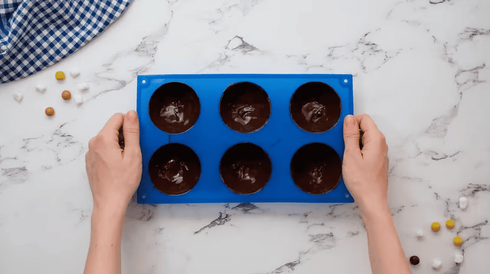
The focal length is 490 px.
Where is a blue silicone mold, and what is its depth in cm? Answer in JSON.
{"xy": [225, 139], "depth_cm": 65.9}
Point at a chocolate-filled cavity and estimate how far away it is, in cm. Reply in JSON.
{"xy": [174, 169], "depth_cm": 67.1}
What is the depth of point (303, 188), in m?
0.66
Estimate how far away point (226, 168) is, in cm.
66.6
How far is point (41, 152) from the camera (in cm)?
69.4
